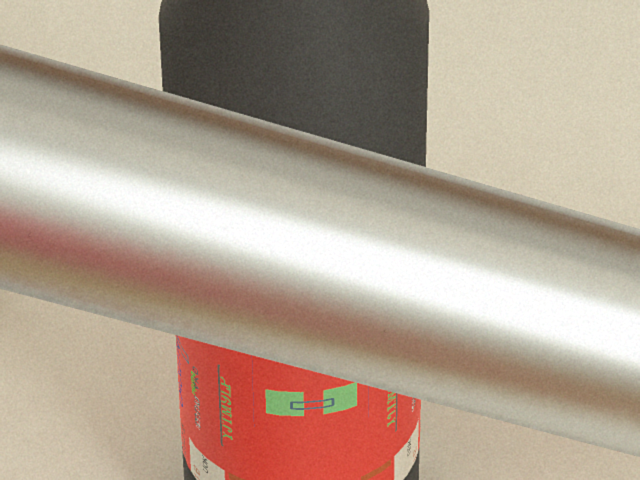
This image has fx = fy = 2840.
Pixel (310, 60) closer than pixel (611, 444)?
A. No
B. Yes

A.

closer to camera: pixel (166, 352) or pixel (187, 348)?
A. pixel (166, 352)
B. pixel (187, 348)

B.

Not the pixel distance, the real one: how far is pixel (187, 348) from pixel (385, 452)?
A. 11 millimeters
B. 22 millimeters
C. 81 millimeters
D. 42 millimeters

C.

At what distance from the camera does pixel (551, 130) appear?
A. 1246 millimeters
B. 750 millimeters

A.

